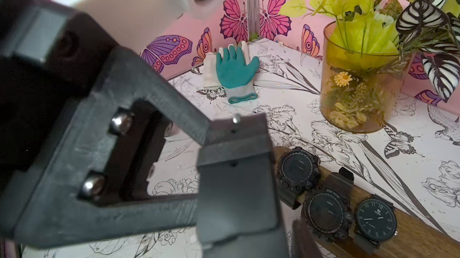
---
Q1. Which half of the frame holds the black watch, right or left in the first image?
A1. right

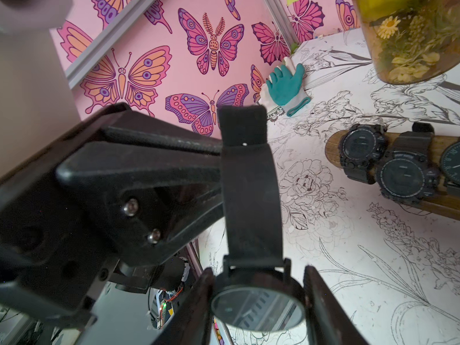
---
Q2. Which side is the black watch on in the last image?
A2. right

